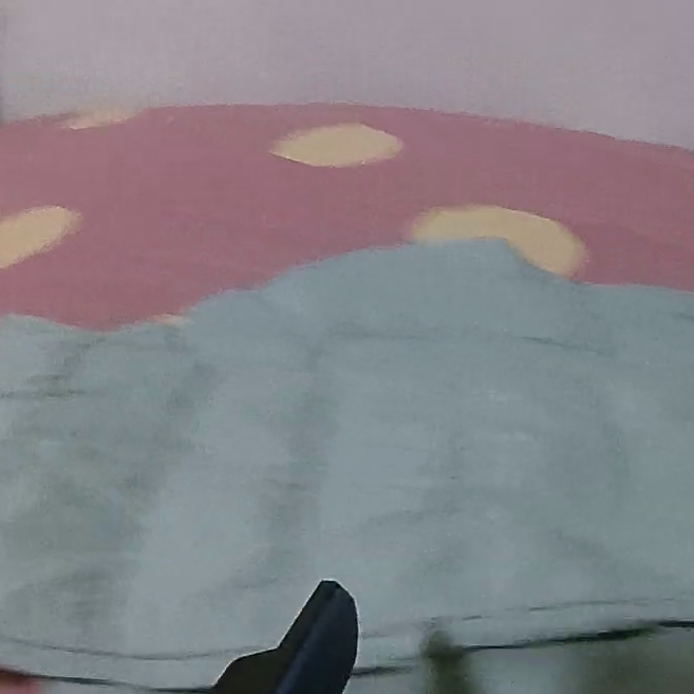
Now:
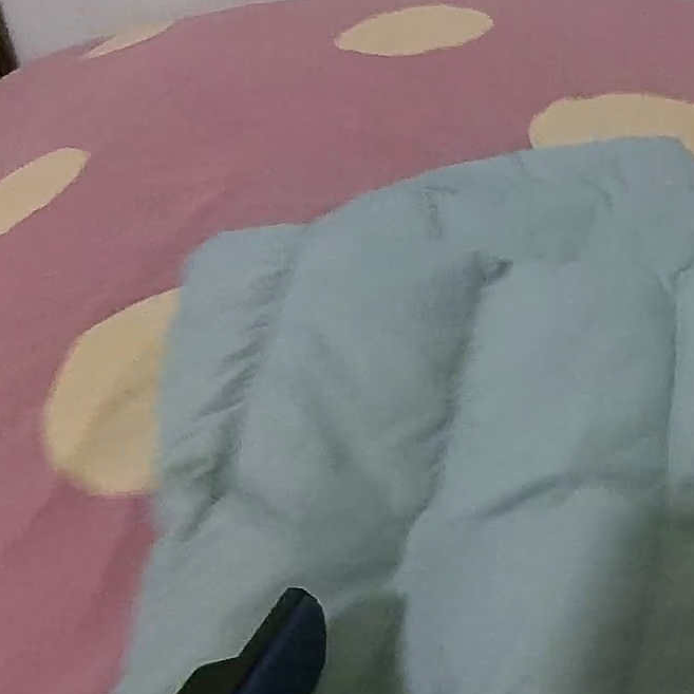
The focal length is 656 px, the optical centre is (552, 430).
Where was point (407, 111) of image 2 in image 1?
[327, 211]
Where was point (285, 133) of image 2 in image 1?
[237, 219]
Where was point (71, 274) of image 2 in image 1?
[74, 300]
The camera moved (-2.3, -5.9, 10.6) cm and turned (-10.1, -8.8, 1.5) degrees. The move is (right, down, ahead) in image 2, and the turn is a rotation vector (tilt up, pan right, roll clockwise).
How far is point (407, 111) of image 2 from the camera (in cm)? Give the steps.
In image 1: (327, 211)
Lens distortion: too large to triangulate
Estimated depth ≈ 31.6 cm
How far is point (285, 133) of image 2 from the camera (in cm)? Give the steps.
In image 1: (237, 219)
Lens distortion: too large to triangulate
Estimated depth ≈ 30.6 cm
